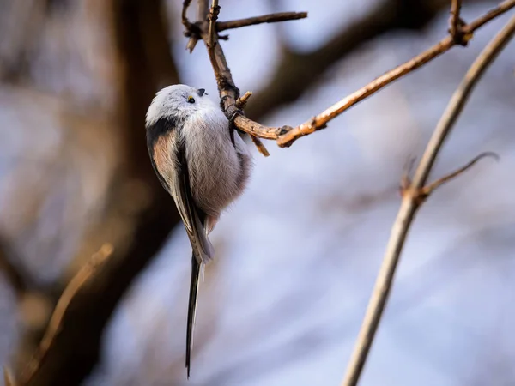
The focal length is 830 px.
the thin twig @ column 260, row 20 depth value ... 36 cm
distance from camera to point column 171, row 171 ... 41 cm
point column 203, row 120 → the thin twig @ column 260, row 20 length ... 6 cm
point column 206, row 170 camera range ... 40 cm
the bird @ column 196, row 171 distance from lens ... 40 cm
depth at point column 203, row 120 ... 39 cm
